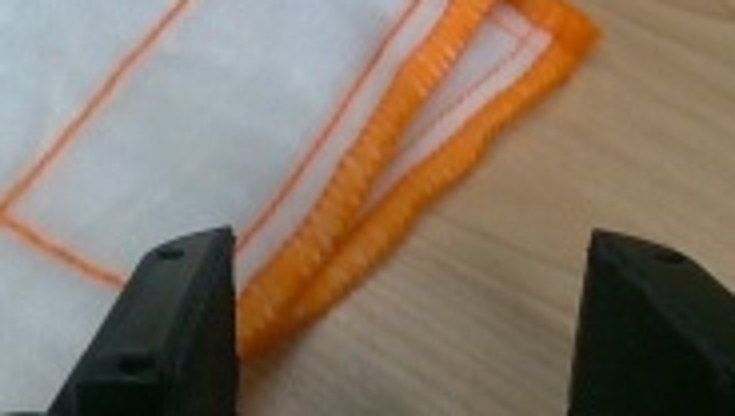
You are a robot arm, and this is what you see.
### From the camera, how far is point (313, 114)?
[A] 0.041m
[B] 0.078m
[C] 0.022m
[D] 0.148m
D

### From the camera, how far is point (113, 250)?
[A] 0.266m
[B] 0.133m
B

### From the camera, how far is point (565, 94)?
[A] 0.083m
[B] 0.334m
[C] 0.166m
C

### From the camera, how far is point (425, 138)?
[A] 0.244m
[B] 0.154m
B

